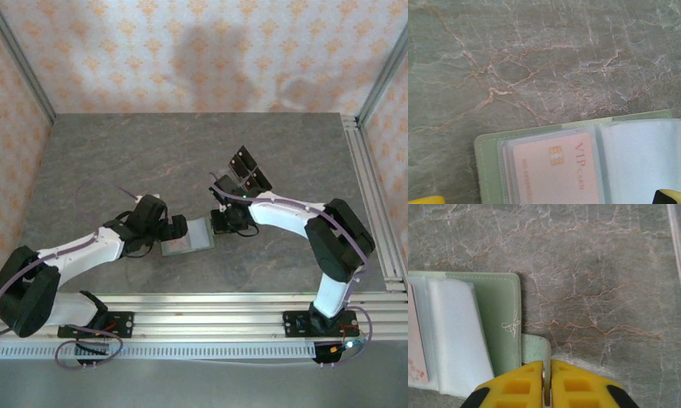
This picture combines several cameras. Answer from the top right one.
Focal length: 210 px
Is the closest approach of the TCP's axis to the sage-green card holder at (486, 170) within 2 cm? no
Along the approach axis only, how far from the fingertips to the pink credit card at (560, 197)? 3.2 cm or so.
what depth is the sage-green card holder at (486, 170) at The depth is 13.1 cm.
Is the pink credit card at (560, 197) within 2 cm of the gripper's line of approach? no
